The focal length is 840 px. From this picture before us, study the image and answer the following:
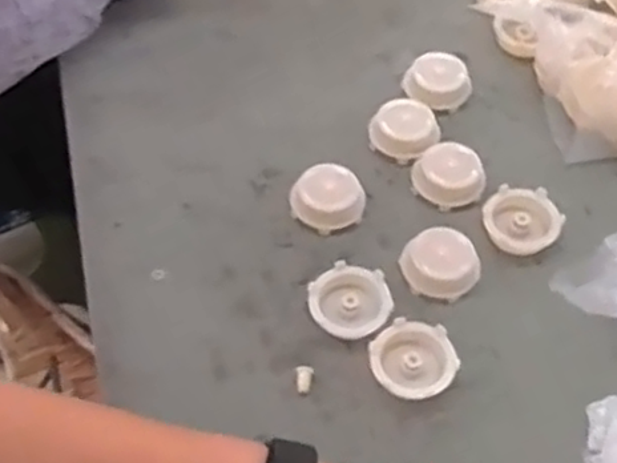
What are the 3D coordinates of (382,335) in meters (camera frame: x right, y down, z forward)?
(0.049, 0.070, 0.556)

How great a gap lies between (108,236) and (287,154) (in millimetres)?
151

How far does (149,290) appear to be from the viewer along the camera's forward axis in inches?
22.96

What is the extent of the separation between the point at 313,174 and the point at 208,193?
0.083m

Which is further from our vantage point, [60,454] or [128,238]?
[128,238]

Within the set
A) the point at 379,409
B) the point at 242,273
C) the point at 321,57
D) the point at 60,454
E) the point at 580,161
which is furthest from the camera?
the point at 321,57

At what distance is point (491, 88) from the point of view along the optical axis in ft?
2.338

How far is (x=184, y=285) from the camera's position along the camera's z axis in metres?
0.587

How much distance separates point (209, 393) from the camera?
21.39 inches

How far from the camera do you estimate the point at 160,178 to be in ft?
2.144

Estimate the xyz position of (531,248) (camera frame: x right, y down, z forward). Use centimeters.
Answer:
(16.1, 1.3, 61.1)

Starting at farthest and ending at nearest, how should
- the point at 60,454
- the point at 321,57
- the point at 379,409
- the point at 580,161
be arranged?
the point at 321,57
the point at 580,161
the point at 379,409
the point at 60,454

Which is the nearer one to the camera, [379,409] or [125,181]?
[379,409]

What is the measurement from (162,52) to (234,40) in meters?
0.062

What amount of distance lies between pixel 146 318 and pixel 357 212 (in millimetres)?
169

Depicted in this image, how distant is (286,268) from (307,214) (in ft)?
0.148

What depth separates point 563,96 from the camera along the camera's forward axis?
2.230 ft

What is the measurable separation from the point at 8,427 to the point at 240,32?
0.464 metres

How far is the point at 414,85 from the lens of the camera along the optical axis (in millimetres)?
696

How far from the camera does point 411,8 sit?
766 mm

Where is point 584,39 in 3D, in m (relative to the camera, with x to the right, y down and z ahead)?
(0.227, -0.156, 0.714)

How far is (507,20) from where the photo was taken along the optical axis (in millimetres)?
742

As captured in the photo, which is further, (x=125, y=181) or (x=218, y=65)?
(x=218, y=65)
